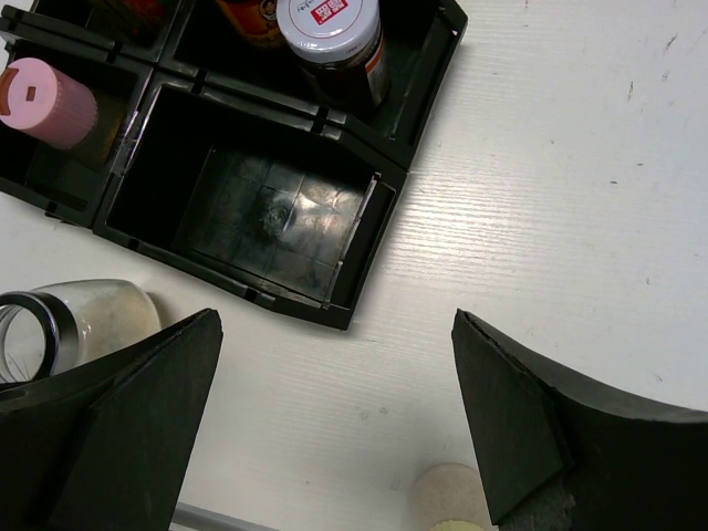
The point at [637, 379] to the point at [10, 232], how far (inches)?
21.0 in.
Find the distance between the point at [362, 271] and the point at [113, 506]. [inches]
9.0 in.
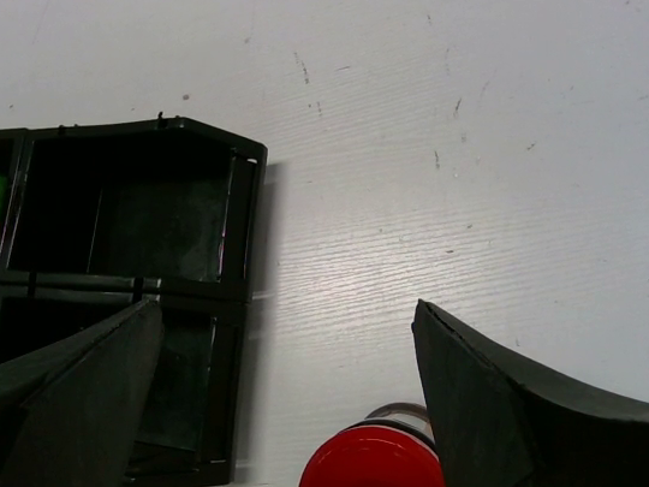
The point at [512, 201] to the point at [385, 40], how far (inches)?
6.5 in.
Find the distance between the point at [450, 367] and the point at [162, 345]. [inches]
12.1 in.
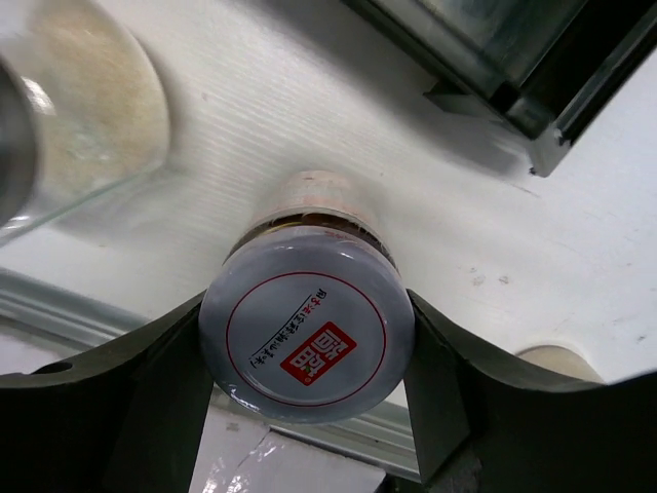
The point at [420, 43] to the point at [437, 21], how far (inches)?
0.3 in.
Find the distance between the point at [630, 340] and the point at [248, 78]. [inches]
10.6 in.
